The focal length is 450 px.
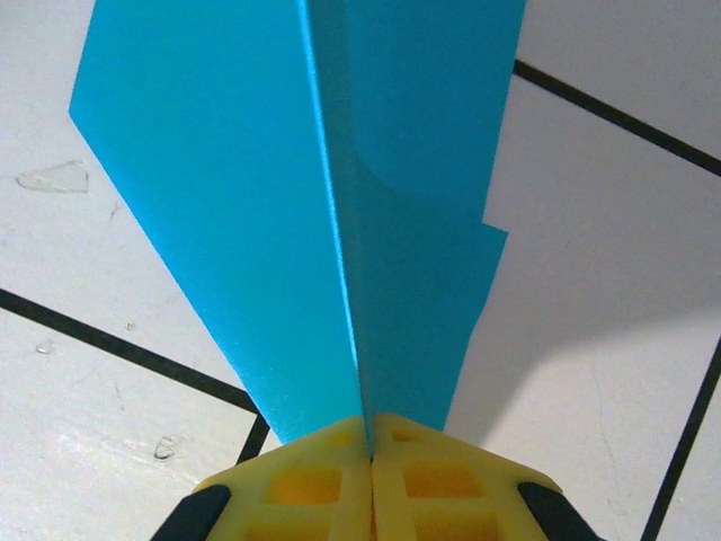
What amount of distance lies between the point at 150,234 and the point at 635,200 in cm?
11.9

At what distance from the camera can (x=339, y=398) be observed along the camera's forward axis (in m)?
0.10

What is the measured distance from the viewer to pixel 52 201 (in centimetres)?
10.0

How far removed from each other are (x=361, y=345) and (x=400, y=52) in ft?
0.22

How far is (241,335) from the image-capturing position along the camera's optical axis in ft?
0.34

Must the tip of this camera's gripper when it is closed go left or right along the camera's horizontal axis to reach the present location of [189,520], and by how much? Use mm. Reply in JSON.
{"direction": "left", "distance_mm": 24}

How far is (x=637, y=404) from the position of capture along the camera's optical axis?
111mm

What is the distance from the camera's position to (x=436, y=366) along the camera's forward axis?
10.6cm

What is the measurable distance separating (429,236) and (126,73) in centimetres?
7.9

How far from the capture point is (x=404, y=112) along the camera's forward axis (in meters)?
0.10

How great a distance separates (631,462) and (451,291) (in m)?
0.06

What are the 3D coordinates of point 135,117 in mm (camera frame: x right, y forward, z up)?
(-51, 101, 36)

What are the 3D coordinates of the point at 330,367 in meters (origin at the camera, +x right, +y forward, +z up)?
(-0.007, 0.104, -0.022)

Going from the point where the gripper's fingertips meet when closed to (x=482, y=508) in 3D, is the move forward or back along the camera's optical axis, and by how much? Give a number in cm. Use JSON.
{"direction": "back", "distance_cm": 3.5}

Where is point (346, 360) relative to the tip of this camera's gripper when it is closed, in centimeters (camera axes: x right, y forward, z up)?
(-0.5, 1.1, 1.5)

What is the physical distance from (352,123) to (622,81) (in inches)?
2.77

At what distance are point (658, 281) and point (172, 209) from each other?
0.394 ft

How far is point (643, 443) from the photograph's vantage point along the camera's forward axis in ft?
0.36

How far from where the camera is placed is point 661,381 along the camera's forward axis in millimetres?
112

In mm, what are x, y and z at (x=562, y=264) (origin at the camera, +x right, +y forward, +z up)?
(50, 110, 3)

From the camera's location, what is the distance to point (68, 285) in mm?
100

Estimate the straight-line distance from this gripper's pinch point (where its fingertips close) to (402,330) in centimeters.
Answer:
2.6
